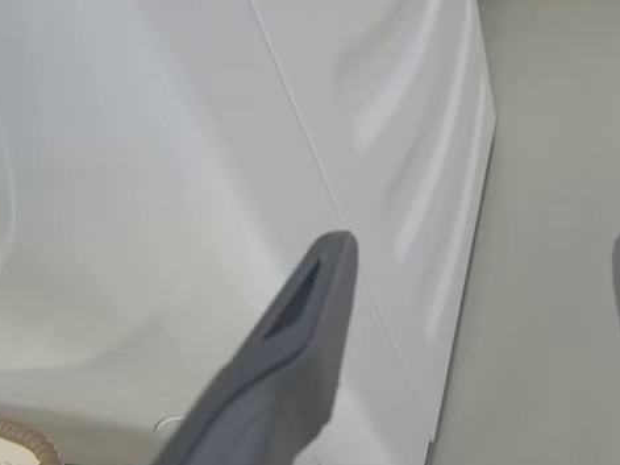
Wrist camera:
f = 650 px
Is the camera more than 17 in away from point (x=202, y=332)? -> no
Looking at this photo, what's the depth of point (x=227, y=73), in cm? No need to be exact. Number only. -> 23
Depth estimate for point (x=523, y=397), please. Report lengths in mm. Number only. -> 474
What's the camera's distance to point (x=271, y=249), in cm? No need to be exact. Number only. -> 27
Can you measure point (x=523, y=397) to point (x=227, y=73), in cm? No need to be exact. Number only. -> 36
